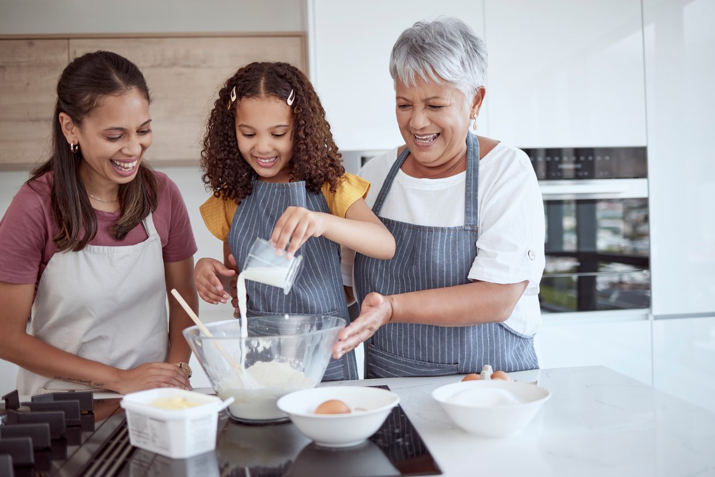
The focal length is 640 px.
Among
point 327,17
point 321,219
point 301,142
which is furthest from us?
point 327,17

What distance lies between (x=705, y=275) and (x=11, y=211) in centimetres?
257

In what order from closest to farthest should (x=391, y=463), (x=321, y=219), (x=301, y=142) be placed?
(x=391, y=463) < (x=321, y=219) < (x=301, y=142)

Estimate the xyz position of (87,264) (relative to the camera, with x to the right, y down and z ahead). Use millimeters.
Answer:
(-588, 57, 1390)

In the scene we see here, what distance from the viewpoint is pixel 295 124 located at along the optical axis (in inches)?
53.7

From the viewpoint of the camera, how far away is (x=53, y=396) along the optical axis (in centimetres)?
110

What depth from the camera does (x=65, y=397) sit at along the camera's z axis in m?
1.11

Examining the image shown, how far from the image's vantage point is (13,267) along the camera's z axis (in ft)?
4.22

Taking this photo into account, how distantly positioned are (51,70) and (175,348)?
1839 millimetres

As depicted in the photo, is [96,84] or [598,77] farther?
[598,77]

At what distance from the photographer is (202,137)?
2.76 meters

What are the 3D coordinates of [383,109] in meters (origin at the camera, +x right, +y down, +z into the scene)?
(0.11, -0.53, 2.62)

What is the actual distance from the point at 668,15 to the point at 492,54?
0.76m

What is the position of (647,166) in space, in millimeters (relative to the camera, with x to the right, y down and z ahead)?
(1220, -304, 2684)

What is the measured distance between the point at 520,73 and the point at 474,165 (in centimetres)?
138

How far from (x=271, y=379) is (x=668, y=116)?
7.73 ft

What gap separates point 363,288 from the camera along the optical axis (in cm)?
151

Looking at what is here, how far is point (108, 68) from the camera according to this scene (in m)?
1.35

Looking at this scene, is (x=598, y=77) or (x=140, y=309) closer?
(x=140, y=309)

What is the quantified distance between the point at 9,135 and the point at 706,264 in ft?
9.99

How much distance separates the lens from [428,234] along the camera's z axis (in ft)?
4.64

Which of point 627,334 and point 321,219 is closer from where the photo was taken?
point 321,219

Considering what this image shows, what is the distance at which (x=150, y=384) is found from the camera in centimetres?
121
